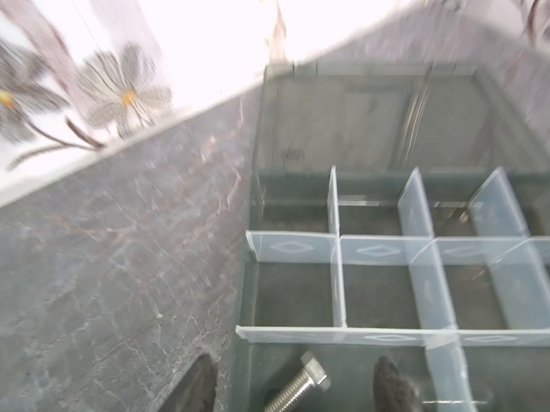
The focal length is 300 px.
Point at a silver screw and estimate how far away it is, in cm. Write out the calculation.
Pixel: (311, 376)
Endpoints: (263, 409), (322, 367)
Apparent size = √((322 − 263)² + (409 − 367)²) = 72 px
True size ≈ 4.9 cm
Depth = focal length × true size / apparent size = 300 × 4.9 / 72 = 20.4 cm
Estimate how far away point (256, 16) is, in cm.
38.1
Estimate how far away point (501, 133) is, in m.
0.352
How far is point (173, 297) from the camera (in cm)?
25.6
